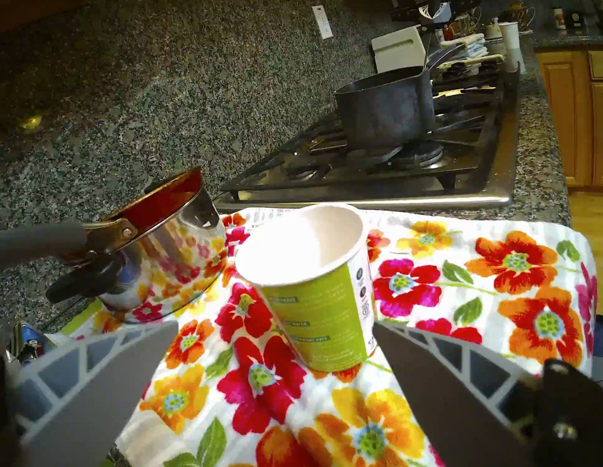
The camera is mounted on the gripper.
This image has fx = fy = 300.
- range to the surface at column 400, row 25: 149 cm
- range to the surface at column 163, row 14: 56 cm
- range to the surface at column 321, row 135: 73 cm
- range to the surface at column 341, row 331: 18 cm
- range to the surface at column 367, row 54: 122 cm
